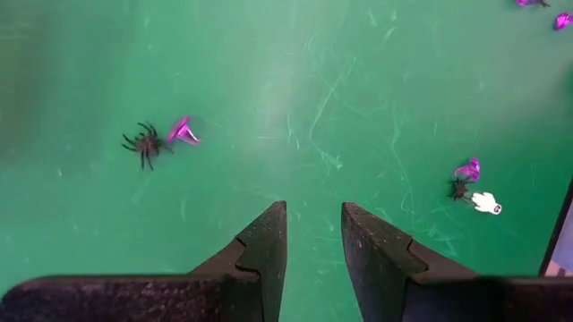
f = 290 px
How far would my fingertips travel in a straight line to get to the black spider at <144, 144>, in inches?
about 6.3 inches
